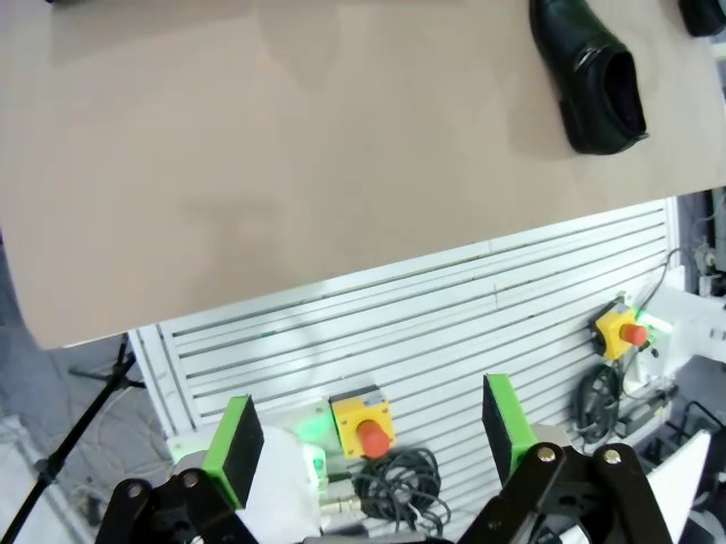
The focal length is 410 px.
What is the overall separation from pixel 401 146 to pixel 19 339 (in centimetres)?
144.5

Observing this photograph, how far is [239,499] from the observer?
0.356ft

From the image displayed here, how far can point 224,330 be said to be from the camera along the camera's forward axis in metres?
0.518

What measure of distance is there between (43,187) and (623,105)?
64.7 cm

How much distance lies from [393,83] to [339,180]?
0.386 feet

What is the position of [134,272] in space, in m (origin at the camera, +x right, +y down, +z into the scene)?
(-0.221, -0.005, 0.350)

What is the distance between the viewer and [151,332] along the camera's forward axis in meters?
0.492

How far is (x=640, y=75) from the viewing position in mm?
488

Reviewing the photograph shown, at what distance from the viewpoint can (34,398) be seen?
3.578 ft

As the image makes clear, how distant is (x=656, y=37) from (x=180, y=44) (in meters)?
0.720

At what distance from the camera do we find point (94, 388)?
1.147 metres

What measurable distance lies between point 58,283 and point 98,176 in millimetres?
114

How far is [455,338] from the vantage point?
615 mm

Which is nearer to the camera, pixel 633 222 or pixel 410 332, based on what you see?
pixel 410 332

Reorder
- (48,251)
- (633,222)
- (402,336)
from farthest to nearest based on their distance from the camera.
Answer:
(633,222) → (402,336) → (48,251)

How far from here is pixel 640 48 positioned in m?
0.482

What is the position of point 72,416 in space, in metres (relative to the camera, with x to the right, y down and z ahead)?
(-1.044, 0.489, 1.138)

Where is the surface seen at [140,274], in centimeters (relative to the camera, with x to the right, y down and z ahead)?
(-21.6, -0.3, 35.2)

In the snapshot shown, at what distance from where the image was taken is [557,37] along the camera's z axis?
0.398 m

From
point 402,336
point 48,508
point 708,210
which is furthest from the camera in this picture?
point 708,210

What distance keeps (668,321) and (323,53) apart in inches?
29.59

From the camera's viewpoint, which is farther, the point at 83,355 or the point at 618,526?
the point at 83,355

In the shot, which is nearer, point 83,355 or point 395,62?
point 395,62
